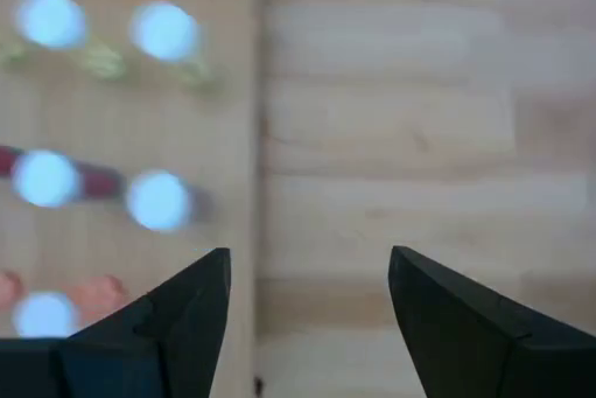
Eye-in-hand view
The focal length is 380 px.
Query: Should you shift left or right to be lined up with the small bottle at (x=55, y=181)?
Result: Confirmed: left.
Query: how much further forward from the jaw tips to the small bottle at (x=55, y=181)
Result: About 78 millimeters, forward only.
